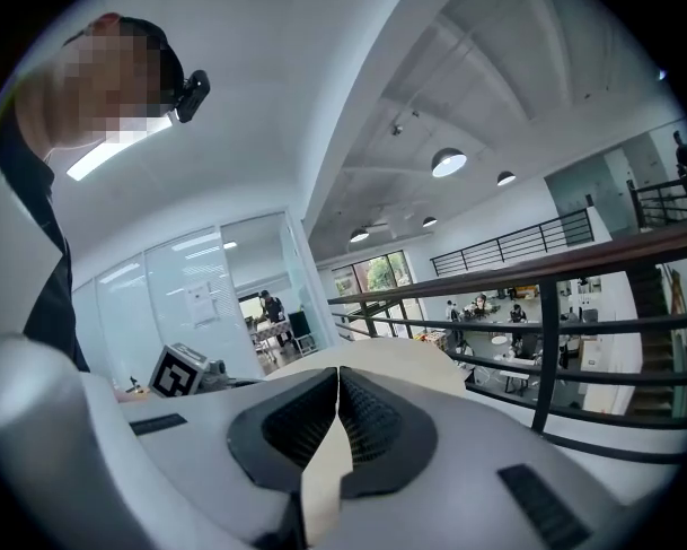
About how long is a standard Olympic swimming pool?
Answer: 50 metres
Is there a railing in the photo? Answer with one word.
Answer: Yes
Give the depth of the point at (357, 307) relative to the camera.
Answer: 5.81 metres
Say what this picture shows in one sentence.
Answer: A wide-angle view from a gripper on an upper floor shows a person with a blurred face close by, glass partitions, and a dark railing overlooking a workspace below.
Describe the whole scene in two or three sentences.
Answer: The photo looks out over a gripper's dark jaws on the upper level of a bright, white-walled building. A person with a pixelated face stands at the left in front of glass partitions, with another person visible in the room beyond. On the right, a dark railing overlooks a lower floor with people and tables, under dome-shaped hanging lamps.
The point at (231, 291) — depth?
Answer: 1.77 metres
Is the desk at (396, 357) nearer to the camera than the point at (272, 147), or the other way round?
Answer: the desk at (396, 357)
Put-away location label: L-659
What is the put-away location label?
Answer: The put-away location label is L-659.
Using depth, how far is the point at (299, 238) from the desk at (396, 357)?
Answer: 1.87 metres
